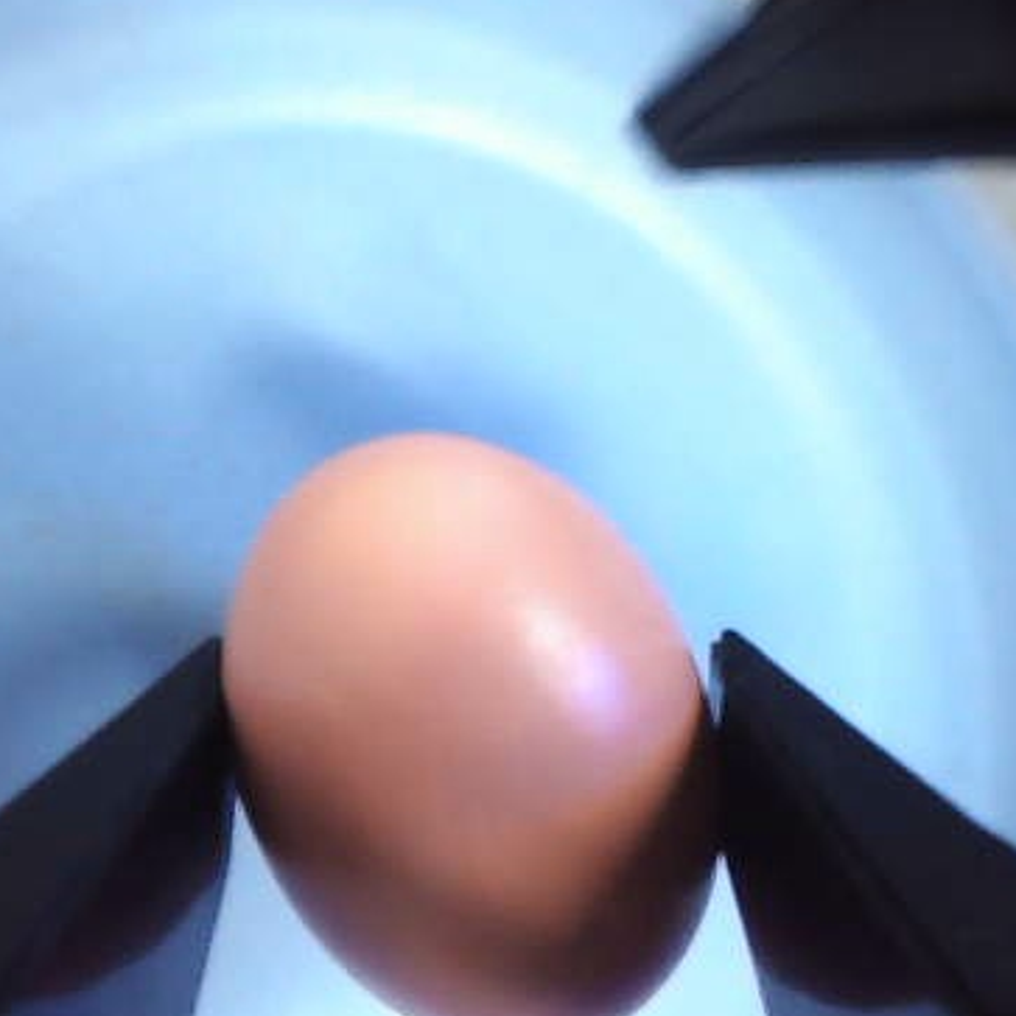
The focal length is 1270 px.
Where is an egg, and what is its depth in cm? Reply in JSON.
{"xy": [474, 729], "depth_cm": 9.9}
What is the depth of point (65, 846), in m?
0.085
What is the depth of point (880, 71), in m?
0.154
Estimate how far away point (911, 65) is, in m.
0.152
